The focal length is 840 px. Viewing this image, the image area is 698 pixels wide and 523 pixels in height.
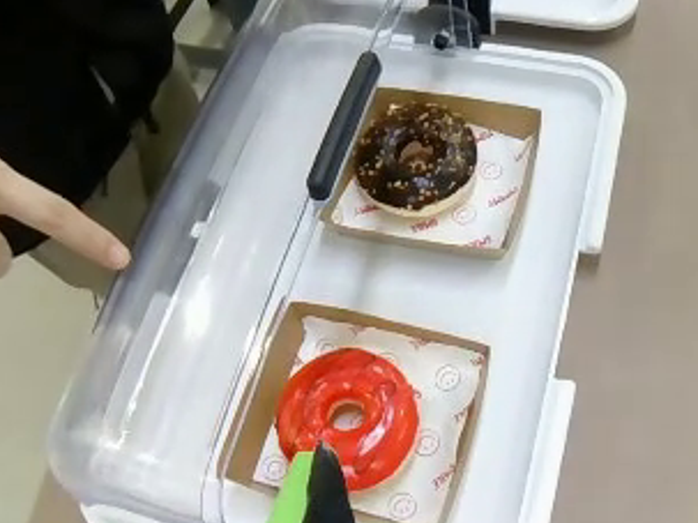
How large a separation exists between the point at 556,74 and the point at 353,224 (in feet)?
0.675

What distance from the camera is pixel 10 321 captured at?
5.751 ft

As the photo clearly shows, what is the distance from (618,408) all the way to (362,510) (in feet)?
0.591

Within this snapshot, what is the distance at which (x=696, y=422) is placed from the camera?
20.12 inches

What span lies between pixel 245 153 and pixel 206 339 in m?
0.137

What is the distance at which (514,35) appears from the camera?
698 mm

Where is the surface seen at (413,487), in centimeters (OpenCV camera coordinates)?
(3.8, 14.5, 52.1)

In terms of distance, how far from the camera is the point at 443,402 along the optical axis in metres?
0.545

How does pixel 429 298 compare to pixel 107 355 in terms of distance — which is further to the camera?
pixel 429 298

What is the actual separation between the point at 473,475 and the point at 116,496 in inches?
8.72

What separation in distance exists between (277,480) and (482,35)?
1.353 ft

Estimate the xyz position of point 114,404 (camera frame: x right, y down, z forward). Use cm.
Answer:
(-14.2, 8.5, 48.5)

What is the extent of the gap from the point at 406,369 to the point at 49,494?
0.274 meters

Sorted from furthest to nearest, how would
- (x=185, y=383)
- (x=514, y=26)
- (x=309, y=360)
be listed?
(x=514, y=26), (x=309, y=360), (x=185, y=383)

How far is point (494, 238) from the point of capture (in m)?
0.597

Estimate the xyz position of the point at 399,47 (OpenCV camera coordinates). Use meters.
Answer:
(0.040, -0.181, 0.692)

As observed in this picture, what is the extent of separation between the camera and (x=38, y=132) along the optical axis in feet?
2.082

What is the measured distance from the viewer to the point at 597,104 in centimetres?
63.0

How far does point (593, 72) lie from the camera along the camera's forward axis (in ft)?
2.088

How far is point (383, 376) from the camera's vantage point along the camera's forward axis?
1.734 ft

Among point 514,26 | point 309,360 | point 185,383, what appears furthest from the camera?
point 514,26

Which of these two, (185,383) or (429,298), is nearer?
(185,383)

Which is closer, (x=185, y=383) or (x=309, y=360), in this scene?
(x=185, y=383)
